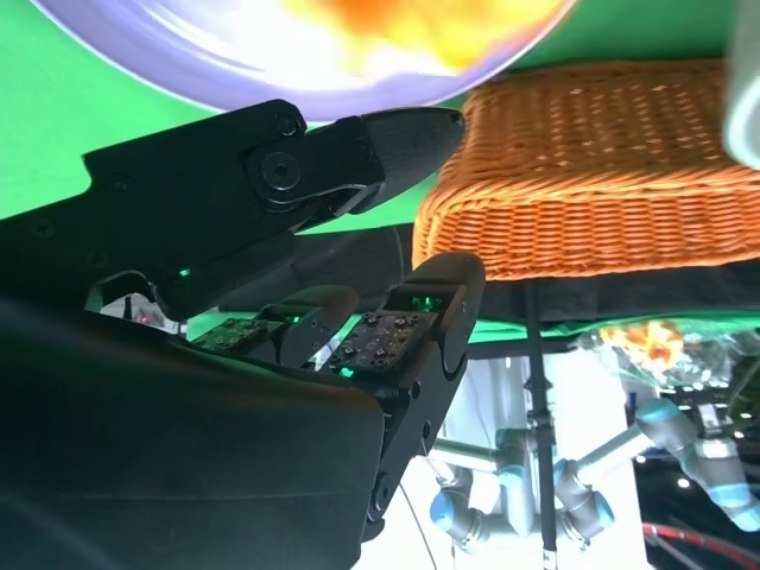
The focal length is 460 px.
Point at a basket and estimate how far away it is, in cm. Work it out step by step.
Position in the image: (583, 178)
Edge pixels: (438, 178), (731, 161)
Apparent span = sqrt((731 - 438)**2 + (178 - 161)**2) = 293 px
Real span ~ 13.3 cm
Distance from the camera = focal length * real span / apparent span = 460 * 13.3 / 293 = 20.9 cm
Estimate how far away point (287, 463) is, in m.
0.063
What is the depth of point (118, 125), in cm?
28.9
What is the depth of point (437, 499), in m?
1.515
